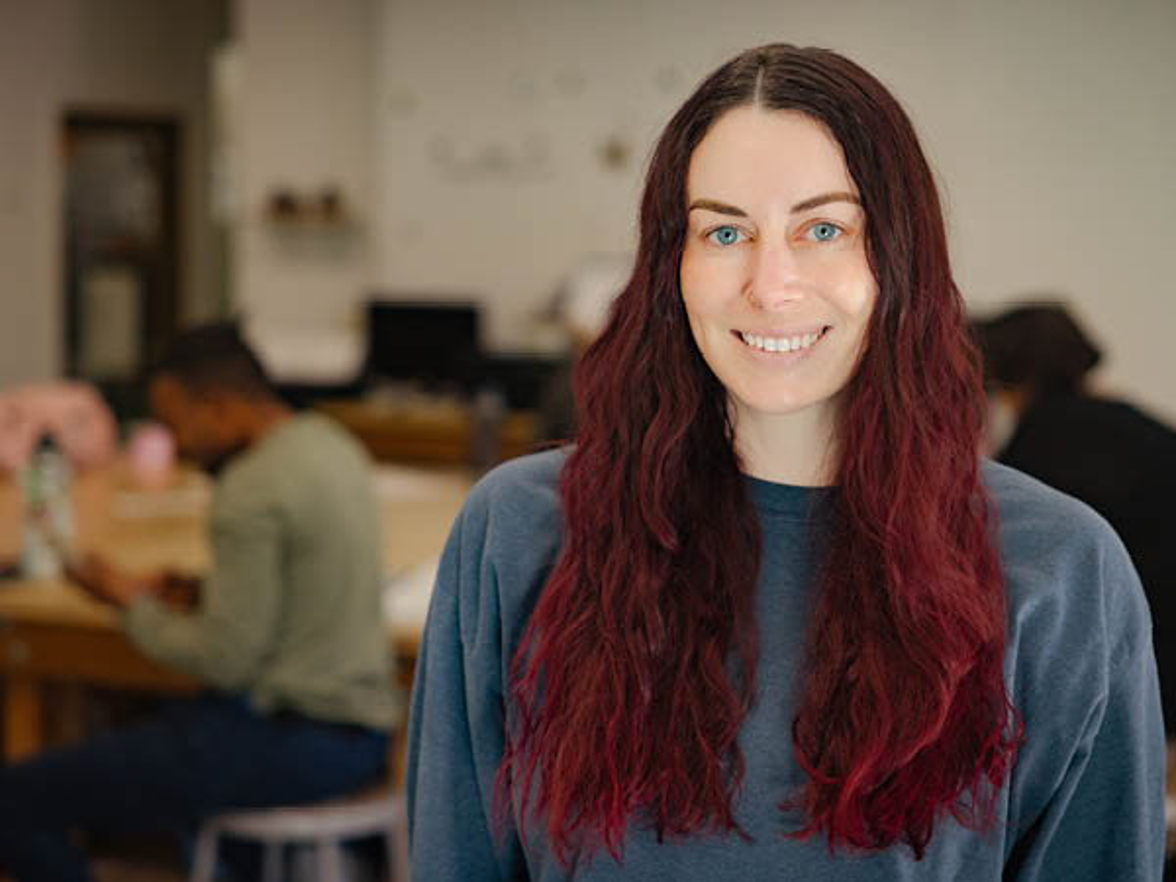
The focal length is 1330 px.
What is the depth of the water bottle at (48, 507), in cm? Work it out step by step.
Edges: (50, 438), (47, 578)
Physical size ~ 30.0 cm
Size in the image = sqrt((50 - 47)**2 + (578 - 438)**2) = 140 px
Distance from the camera = focal length * physical size / size in the image = 1330 * 30.0 / 140 = 285.0 cm
